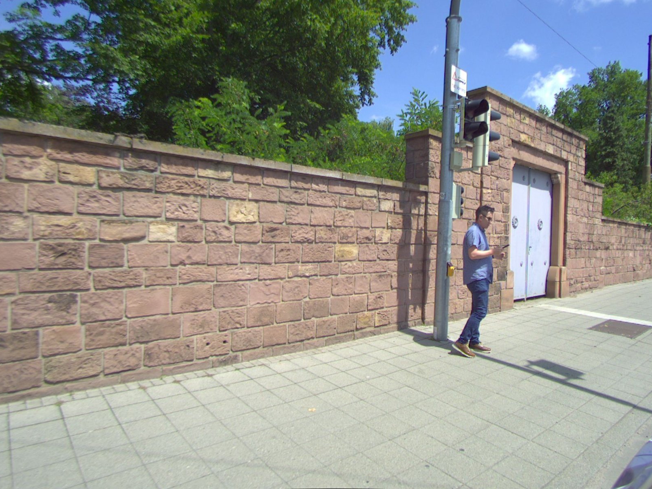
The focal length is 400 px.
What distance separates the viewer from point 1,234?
121 inches

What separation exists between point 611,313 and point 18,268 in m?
9.05

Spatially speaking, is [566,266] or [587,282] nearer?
[566,266]

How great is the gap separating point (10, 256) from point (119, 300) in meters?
0.84

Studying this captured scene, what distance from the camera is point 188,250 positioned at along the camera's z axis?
3.97m

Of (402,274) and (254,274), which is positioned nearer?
(254,274)

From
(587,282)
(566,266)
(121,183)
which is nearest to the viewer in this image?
(121,183)

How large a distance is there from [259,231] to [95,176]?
161 centimetres

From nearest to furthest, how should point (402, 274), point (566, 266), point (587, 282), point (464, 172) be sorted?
point (402, 274) → point (464, 172) → point (566, 266) → point (587, 282)

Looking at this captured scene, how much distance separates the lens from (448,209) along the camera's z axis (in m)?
5.42

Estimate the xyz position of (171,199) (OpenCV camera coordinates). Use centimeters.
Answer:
(-145, -41, 384)

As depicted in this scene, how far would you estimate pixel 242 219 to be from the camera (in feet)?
14.1

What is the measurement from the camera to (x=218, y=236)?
4.13m

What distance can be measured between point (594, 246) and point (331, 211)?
914 centimetres

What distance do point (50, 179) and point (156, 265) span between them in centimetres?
106

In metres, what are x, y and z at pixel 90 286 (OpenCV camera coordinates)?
(-1.97, 0.34, 3.45)

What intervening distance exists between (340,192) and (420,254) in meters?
1.80

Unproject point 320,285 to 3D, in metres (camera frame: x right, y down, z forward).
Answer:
(-0.06, 0.49, 4.99)

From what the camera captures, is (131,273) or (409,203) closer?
(131,273)

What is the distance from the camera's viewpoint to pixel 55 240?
10.8ft

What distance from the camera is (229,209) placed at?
4.20 m

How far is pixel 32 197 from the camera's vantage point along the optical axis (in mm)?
3184

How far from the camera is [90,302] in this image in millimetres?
3458
